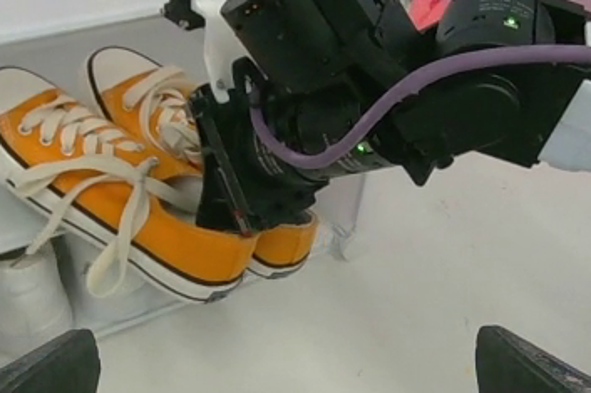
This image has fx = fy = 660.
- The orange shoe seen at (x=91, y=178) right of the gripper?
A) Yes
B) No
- B
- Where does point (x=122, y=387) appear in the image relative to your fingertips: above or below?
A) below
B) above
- A
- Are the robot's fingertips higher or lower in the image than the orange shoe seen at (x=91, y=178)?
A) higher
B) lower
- B
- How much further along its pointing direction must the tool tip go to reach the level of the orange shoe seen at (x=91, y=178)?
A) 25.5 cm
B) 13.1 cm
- A
